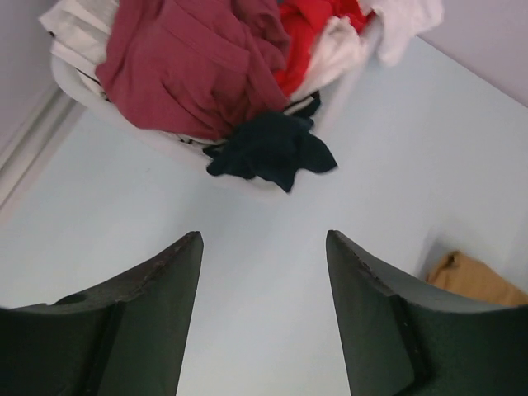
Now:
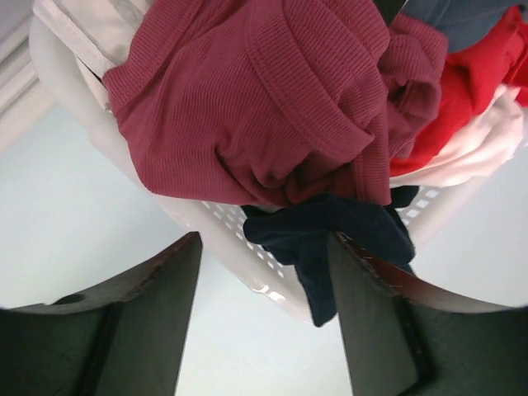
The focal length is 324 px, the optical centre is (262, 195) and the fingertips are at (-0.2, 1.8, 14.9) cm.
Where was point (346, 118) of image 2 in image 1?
[224, 39]
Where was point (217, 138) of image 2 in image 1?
[161, 77]
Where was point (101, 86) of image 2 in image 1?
[96, 84]
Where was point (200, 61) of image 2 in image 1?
[144, 40]
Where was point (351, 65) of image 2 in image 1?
[210, 8]
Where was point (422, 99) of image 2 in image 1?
[273, 28]
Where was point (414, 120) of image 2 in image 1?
[278, 44]
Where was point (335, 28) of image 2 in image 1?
out of view
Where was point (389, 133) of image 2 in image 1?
[260, 50]
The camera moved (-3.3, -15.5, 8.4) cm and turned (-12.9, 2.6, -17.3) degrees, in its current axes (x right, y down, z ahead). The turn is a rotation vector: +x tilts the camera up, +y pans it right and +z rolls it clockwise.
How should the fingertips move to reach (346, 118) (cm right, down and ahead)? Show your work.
In image 1: (224, 39)
Lens distortion: small
With the camera's turn undone = (224, 39) rotated by (12.9, -2.6, 17.3) degrees = (270, -71)
Shift in y = -71 - 118 = -189 px
Pixels from centre = -71 - 195 = -266 px
Depth = (focal length · move down - pixels from centre · move ahead) / shift = (324 · (-15.5) - (-266) · 8.4) / (-189) = (-5022 - (-2234.4)) / (-189) = -2787.6 / (-189) = 14.7 cm
Right of the camera = (x - centre x) · depth / focal length = (346 - 262) · 14.7 / 324 = 3.8 cm
Down from the camera = (y - centre y) · depth / focal length = (118 - 195) · 14.7 / 324 = -3.5 cm
Offset = (right, down, depth) - fingertips = (3.8, -3.5, 14.7) - (-0.2, 1.8, 14.9) = (4.0, -5.3, -0.2) cm
Between the fingers? no
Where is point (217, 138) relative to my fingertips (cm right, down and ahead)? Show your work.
In image 1: (161, 77)
Lens distortion: small
With the camera's turn undone = (161, 77) rotated by (12.9, -2.6, 17.3) degrees = (188, -49)
Shift in y = -49 - 138 = -187 px
Pixels from centre = -49 - 195 = -244 px
Depth = (focal length · move down - pixels from centre · move ahead) / shift = (324 · (-15.5) - (-244) · 8.4) / (-187) = (-5022 - (-2049.6)) / (-187) = -2972.4 / (-187) = 15.9 cm
Right of the camera = (x - centre x) · depth / focal length = (217 - 262) · 15.9 / 324 = -2.2 cm
Down from the camera = (y - centre y) · depth / focal length = (138 - 195) · 15.9 / 324 = -2.8 cm
Offset = (right, down, depth) - fingertips = (-2.2, -2.8, 15.9) - (-0.2, 1.8, 14.9) = (-2.0, -4.6, 1.0) cm
Between the fingers? no
